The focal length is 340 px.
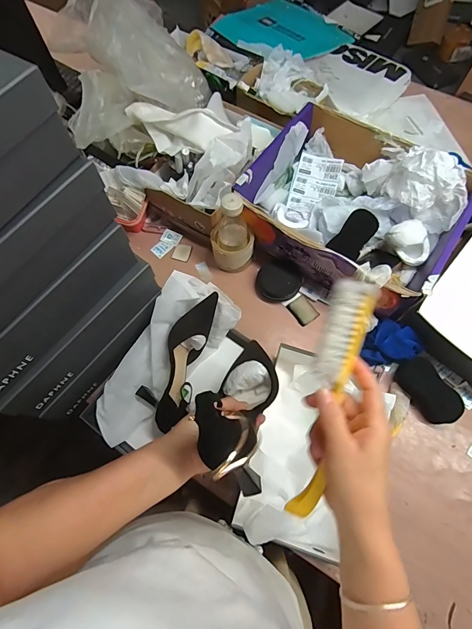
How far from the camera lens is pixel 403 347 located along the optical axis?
0.625 metres

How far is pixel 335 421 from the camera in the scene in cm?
30.2

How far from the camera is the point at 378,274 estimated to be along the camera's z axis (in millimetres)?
586

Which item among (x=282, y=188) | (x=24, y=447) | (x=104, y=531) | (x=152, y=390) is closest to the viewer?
(x=104, y=531)

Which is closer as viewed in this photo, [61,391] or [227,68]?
[61,391]

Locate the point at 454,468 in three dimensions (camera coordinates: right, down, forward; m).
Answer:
(0.386, 0.273, 0.599)

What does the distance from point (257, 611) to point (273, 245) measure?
591mm

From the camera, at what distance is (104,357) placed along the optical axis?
60.9 cm

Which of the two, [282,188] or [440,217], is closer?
[440,217]

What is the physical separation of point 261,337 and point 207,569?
1.476 ft

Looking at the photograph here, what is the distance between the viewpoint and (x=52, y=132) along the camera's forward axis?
0.335m

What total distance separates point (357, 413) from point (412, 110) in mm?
964

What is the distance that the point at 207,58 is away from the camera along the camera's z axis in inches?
36.16

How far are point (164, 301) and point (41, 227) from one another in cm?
26.8

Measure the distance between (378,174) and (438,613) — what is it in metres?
0.782

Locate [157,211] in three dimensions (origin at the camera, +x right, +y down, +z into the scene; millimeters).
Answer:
(-185, -242, 797)

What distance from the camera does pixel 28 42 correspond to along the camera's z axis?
2.593 feet

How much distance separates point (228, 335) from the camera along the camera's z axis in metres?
0.677

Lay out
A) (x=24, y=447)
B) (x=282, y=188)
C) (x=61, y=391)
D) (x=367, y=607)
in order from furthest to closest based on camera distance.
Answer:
1. (x=24, y=447)
2. (x=282, y=188)
3. (x=61, y=391)
4. (x=367, y=607)

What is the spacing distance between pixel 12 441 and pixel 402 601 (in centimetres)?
136.5

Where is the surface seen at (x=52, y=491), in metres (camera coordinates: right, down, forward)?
(-0.181, 0.174, 0.333)

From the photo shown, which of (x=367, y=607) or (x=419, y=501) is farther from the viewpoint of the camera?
(x=419, y=501)

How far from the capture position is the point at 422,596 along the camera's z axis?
21.11 inches
